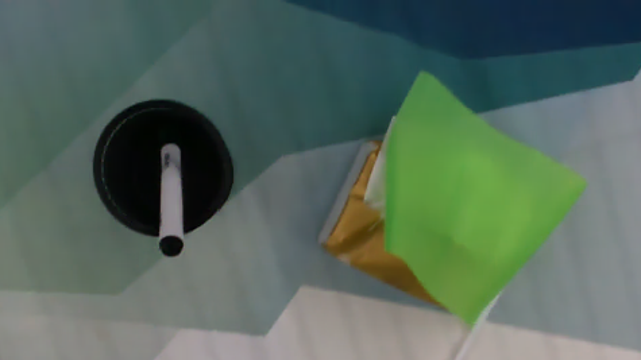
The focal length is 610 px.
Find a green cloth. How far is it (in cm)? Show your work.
Location: (482, 194)
Edges: (387, 157), (530, 254)
Apparent span = sqrt((530 - 387)^2 + (254 - 157)^2) = 173 px
Real span: about 13.3 cm
Depth = focal length * real span / apparent span = 610 * 13.3 / 173 = 46.9 cm
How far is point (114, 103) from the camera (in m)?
0.496
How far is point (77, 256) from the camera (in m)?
0.507
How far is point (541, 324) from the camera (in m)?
0.527
